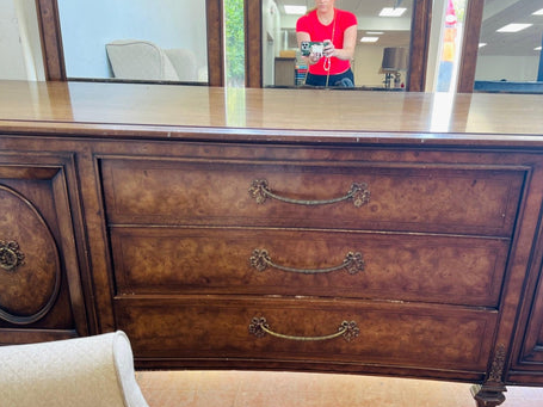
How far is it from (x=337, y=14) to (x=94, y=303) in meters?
1.11

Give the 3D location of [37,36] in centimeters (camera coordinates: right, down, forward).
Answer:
(-76, -54, 150)

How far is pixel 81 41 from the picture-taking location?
1.52 meters

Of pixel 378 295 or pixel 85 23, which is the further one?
pixel 85 23

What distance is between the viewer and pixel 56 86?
143 cm

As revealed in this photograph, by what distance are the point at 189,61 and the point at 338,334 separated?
1.02 meters

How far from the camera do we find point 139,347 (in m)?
1.06

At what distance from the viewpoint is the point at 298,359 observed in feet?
3.48

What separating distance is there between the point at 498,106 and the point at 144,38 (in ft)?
3.62

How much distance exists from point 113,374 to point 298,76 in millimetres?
1192

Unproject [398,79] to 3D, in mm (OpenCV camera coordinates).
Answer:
(433, -422, 1508)

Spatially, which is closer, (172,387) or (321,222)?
(321,222)

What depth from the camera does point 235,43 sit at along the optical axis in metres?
1.50

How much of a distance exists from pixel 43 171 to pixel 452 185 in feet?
2.75

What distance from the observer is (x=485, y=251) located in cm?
93

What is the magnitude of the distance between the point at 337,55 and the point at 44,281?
1093mm

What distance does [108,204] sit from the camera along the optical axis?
0.95m

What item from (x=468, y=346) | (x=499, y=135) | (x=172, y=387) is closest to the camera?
(x=499, y=135)

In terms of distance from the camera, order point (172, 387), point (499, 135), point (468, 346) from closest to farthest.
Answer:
point (499, 135) < point (468, 346) < point (172, 387)

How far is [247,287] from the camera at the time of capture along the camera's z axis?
1.00m

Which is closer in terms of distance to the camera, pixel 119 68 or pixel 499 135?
pixel 499 135

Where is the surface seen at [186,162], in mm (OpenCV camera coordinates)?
(-172, -82, 908)

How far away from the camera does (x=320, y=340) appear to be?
104 centimetres
